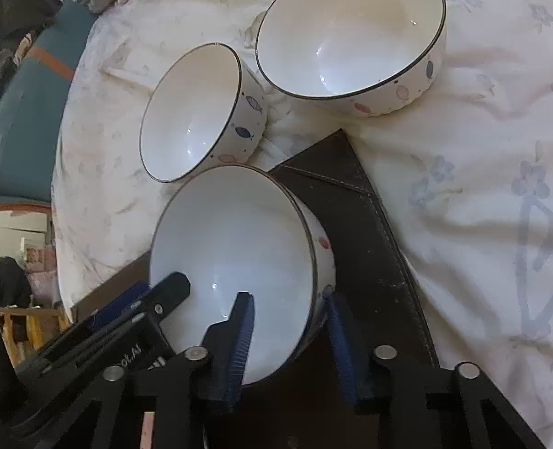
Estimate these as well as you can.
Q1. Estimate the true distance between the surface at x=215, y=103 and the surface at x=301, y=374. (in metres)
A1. That's roughly 0.233 metres.

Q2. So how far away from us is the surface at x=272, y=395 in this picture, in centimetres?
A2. Roughly 17.2 centimetres.

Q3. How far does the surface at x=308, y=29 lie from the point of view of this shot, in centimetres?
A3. The camera is 15.6 centimetres from the surface at x=308, y=29.

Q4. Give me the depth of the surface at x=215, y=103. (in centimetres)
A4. The camera is 23.8 centimetres from the surface at x=215, y=103.

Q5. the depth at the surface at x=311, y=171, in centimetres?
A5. 18.1 centimetres from the camera.

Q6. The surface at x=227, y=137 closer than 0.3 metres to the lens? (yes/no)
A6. Yes.

